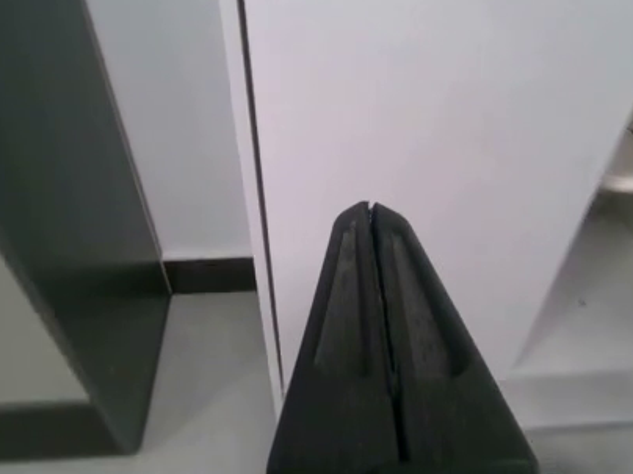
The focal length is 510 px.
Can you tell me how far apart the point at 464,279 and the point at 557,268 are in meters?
0.078

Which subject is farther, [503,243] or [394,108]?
[503,243]

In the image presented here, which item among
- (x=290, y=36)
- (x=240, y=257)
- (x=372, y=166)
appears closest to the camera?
(x=290, y=36)

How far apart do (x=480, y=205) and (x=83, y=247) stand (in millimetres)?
374

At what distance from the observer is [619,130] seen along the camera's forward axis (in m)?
0.335

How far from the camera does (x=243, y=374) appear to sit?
72.6 cm

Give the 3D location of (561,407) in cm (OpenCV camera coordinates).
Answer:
(31.0, 21.7, 64.6)

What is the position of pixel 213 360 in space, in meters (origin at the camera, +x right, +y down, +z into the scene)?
(-0.148, 0.177, 0.741)

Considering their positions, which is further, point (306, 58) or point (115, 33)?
point (115, 33)

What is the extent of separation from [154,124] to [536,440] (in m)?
0.621

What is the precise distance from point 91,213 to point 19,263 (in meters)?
0.144

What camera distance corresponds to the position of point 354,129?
1.051ft

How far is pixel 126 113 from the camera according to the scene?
62.0 centimetres

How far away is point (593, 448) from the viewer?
2.105 ft

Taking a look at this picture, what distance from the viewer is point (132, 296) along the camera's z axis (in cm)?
64.2

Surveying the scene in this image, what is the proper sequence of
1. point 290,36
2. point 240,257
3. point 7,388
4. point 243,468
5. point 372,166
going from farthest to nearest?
1. point 240,257
2. point 243,468
3. point 7,388
4. point 372,166
5. point 290,36

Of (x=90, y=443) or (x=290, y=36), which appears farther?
(x=90, y=443)

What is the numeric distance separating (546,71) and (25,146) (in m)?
0.379

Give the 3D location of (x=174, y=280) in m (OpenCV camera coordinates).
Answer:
(-0.221, 0.069, 0.810)

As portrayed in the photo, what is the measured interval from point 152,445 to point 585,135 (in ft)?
1.965

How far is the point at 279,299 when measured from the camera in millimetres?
430

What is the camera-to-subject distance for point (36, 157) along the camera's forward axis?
1.398ft

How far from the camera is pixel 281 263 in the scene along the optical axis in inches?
15.69
